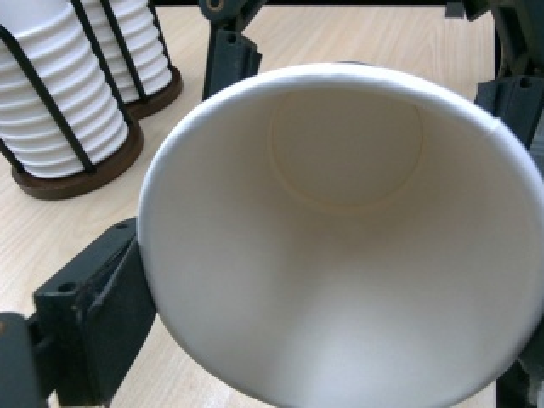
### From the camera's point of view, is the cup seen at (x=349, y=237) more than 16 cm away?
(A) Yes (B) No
B

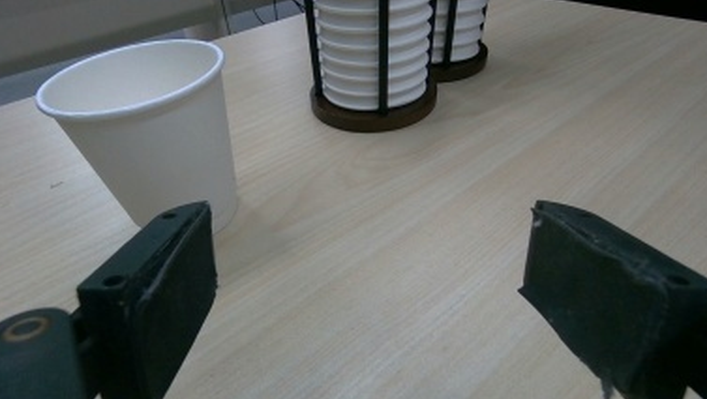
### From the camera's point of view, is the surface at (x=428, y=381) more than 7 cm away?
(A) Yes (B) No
A

